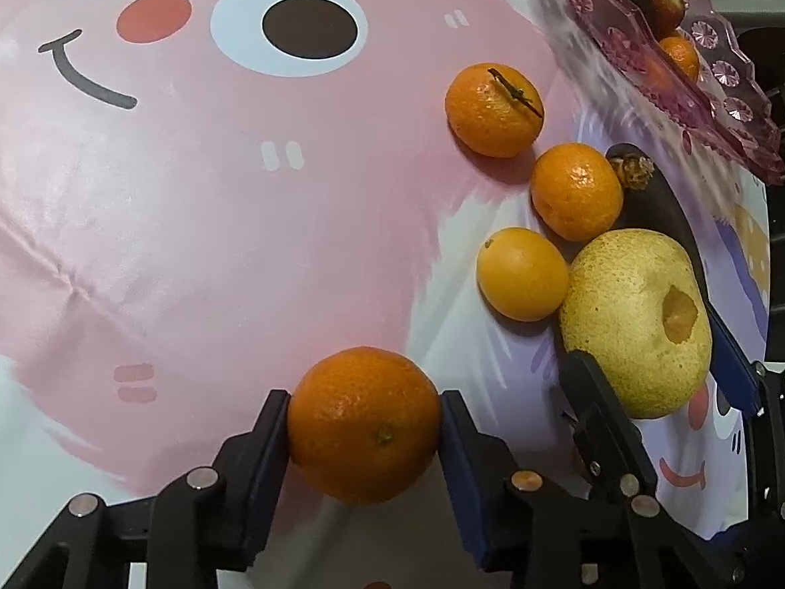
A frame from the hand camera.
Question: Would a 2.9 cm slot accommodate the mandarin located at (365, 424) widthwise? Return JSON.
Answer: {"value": false}

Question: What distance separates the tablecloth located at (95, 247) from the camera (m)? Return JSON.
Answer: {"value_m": 0.117}

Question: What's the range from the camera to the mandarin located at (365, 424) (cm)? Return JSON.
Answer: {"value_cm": 10.0}

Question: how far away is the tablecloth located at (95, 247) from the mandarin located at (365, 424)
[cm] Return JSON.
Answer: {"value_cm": 10.4}

